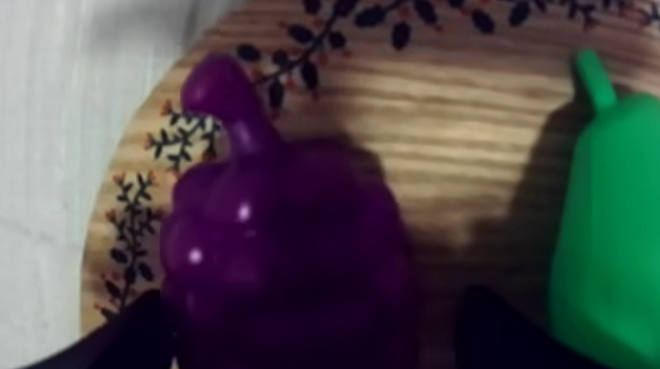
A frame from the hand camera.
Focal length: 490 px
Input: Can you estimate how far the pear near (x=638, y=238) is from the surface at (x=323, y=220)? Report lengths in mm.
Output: 66 mm
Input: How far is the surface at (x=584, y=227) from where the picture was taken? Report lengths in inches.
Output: 3.5 in
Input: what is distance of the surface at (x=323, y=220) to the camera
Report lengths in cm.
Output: 10.6 cm
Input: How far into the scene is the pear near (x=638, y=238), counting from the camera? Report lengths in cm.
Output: 8.0 cm
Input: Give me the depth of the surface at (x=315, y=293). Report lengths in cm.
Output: 10.4 cm
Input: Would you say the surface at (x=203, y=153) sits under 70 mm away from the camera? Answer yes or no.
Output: no
